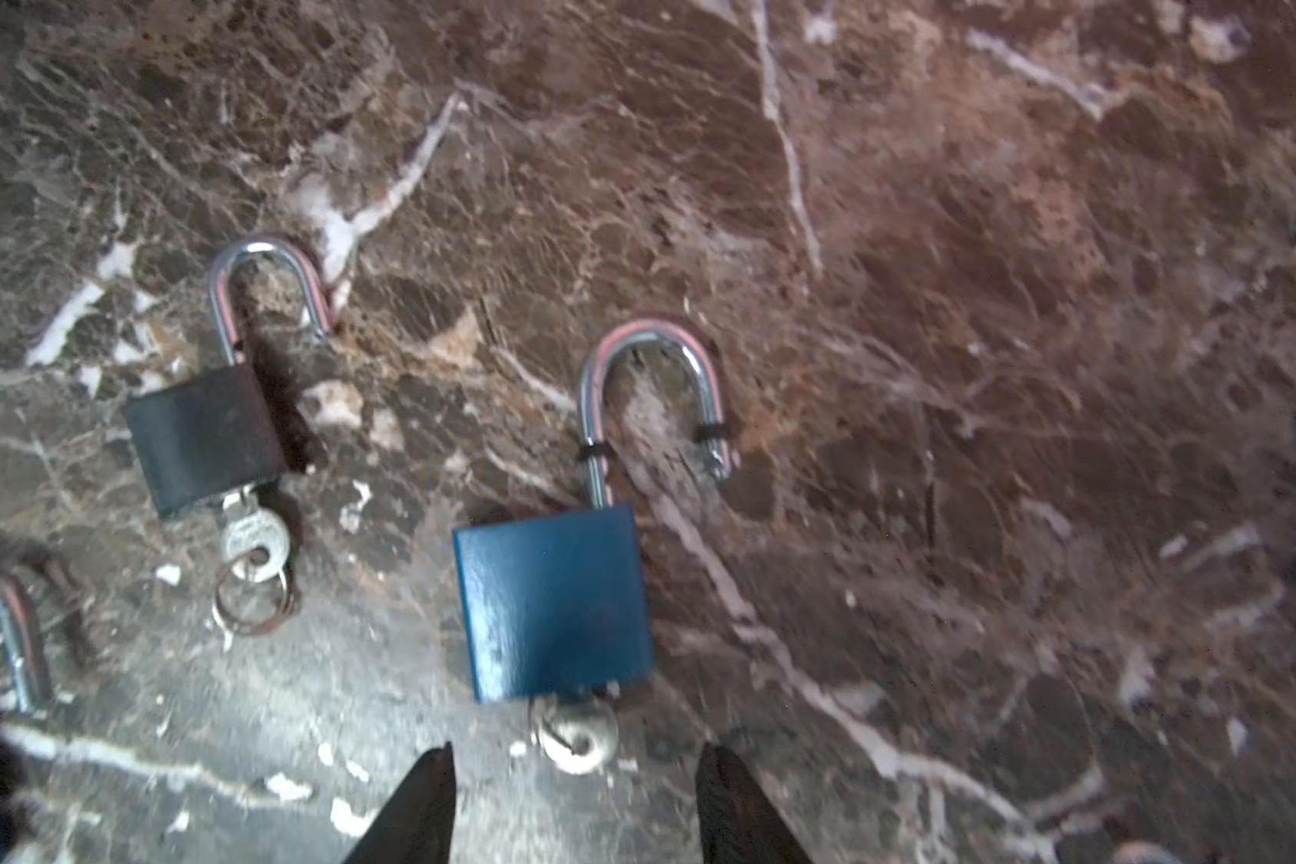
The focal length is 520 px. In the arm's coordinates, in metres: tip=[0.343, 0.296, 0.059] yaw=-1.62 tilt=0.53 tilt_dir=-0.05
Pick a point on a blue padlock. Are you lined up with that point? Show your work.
Blue padlock: at (552, 600)
Where the gripper would land: (567, 697)
Gap right in the image ≈ -0.003 m
Gap up in the image ≈ 0.026 m
Image right, in the arm's axes = (cos(yaw), sin(yaw)) = (cos(-1.62), sin(-1.62)) = (-0.049, -0.999)
Image up, in the arm's axes = (-sin(yaw), cos(yaw)) = (0.999, -0.049)
Move = gap right · image right + gap up · image up = -0.003 · (-0.049, -0.999) + 0.026 · (0.999, -0.049) = (0.026, 0.002) m
Target = tip + move = (0.343, 0.296) + (0.026, 0.002) = (0.369, 0.298) m
Length of the move = √(0.026² + 0.002²) = 0.026 m
Lined up (within 0.02 m)? 0.026 ≥ 0.02, so no
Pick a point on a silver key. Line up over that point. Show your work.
Silver key: at (575, 734)
Where the gripper would land: (567, 697)
Gap right in the image ≈ 0.002 m
Gap up in the image ≈ -0.009 m
Image right, in the arm's axes = (cos(yaw), sin(yaw)) = (cos(-1.62), sin(-1.62)) = (-0.049, -0.999)
Image up, in the arm's axes = (-sin(yaw), cos(yaw)) = (0.999, -0.049)
Move = gap right · image right + gap up · image up = 0.002 · (-0.049, -0.999) + (-0.009) · (0.999, -0.049) = (-0.009, -0.002) m
Target = tip + move = (0.343, 0.296) + (-0.009, -0.002) = (0.334, 0.294) m
Length of the move = √((-0.009)² + (-0.002)²) = 0.009 m
Lined up to begin with (within 0.02 m)? 0.009 < 0.02, so yes
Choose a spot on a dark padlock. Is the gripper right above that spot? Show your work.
Dark padlock: at (207, 437)
Where the gripper would land: (567, 697)
Gap right in the image ≈ -0.085 m
Gap up in the image ≈ 0.063 m
Image right, in the arm's axes = (cos(yaw), sin(yaw)) = (cos(-1.62), sin(-1.62)) = (-0.049, -0.999)
Image up, in the arm's axes = (-sin(yaw), cos(yaw)) = (0.999, -0.049)
Move = gap right · image right + gap up · image up = -0.085 · (-0.049, -0.999) + 0.063 · (0.999, -0.049) = (0.067, 0.082) m
Target = tip + move = (0.343, 0.296) + (0.067, 0.082) = (0.410, 0.378) m
Length of the move = √(0.067² + 0.082²) = 0.106 m
Lined up (within 0.02 m)? 0.106 ≥ 0.02, so no
